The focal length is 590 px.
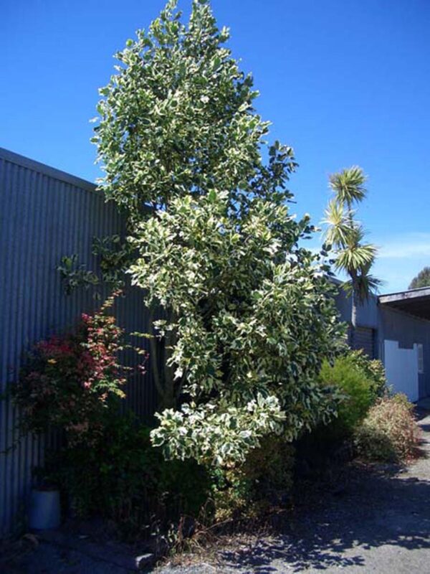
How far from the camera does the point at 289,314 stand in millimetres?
5621

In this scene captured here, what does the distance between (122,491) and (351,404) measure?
14.4 feet

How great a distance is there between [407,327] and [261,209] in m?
16.5

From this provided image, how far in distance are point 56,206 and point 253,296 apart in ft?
8.08

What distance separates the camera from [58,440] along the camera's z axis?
20.5 ft

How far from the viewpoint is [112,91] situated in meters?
6.95

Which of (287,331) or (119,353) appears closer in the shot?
(287,331)

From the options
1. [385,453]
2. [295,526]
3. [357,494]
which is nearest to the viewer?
[295,526]

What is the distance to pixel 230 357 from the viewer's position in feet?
20.3

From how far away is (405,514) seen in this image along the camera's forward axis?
6.72m

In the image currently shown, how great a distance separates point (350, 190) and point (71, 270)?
9.20 metres

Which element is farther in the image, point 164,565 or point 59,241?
point 59,241

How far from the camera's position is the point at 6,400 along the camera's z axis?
5.62m

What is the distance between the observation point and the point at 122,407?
727 centimetres

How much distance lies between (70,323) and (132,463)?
175 centimetres

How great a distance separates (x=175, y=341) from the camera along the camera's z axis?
715 cm

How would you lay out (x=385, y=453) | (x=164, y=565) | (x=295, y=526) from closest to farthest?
(x=164, y=565), (x=295, y=526), (x=385, y=453)

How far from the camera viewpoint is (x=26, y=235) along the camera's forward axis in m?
6.04

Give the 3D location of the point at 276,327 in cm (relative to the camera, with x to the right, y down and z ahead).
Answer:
(59, 39, 569)

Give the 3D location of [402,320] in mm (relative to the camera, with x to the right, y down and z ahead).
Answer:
(6517, 1159, 20531)

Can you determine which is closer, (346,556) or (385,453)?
(346,556)

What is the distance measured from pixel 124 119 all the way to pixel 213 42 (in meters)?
1.59

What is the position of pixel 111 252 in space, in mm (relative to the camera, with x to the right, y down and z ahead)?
(-1217, -408, 6938)
